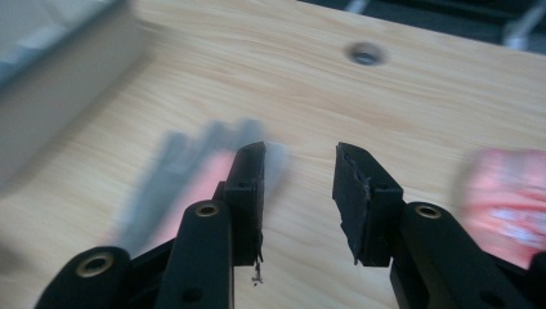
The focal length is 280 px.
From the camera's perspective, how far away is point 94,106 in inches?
12.24

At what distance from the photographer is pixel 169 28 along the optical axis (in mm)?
401

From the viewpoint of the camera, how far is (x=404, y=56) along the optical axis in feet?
1.169

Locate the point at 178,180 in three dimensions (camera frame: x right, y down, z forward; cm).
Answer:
(-8.9, 2.5, 26.4)

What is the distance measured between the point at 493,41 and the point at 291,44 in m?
1.474

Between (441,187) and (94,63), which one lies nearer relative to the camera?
(441,187)

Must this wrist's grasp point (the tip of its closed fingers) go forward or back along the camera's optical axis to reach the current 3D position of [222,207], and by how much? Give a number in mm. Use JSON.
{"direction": "back", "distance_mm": 41}

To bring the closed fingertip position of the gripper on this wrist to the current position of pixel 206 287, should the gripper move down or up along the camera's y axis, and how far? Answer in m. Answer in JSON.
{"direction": "down", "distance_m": 0.017}

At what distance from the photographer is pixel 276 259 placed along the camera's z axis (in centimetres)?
22.3

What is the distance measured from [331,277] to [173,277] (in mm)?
191

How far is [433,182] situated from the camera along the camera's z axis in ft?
0.845

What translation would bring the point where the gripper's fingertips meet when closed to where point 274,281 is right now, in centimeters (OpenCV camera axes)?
(-0.7, 9.1, 10.2)

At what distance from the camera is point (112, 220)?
244 mm

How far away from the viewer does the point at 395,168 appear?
267 mm

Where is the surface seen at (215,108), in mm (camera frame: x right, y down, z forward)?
(-64, -51, 314)

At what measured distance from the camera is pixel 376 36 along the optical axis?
0.380 m

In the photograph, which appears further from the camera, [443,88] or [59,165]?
[443,88]

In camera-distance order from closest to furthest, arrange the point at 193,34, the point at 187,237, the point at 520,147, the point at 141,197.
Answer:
1. the point at 187,237
2. the point at 141,197
3. the point at 520,147
4. the point at 193,34

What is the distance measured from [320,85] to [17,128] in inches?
11.72

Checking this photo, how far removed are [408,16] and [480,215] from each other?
5.107 feet

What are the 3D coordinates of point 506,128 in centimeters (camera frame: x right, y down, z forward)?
(24.4, -2.7, 29.0)

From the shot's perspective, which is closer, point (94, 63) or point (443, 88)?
point (94, 63)

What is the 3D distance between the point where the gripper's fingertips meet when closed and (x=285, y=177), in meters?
0.152

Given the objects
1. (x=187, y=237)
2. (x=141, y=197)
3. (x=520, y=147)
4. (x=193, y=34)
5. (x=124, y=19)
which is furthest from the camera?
(x=193, y=34)

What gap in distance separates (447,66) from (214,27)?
31.4 cm

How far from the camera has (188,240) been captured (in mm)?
60

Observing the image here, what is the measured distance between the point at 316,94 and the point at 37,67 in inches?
10.42
